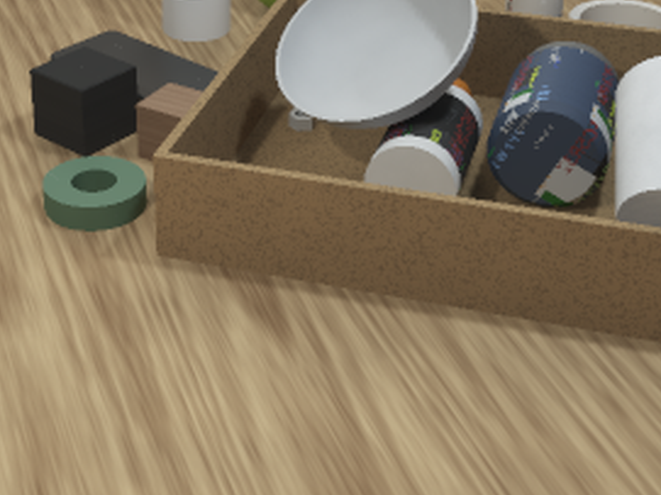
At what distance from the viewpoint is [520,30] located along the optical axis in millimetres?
1144

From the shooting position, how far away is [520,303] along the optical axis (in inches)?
36.30

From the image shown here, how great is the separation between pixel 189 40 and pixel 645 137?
0.495 metres

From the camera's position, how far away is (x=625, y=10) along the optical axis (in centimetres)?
129.8

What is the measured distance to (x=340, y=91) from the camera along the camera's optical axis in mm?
1064

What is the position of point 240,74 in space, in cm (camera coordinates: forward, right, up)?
(107.0, -6.5, 12.5)

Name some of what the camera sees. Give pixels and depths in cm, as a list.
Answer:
- cube (84,101): 106.5 cm
- bowl (379,42): 107.7 cm
- bottle (430,145): 98.3 cm

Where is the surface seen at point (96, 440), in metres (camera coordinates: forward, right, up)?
(0.819, -0.128, -0.105)

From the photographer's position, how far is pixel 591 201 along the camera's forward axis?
1045mm

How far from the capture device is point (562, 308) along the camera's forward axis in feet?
3.004

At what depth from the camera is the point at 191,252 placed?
0.970 m

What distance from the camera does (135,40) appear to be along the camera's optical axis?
4.099ft
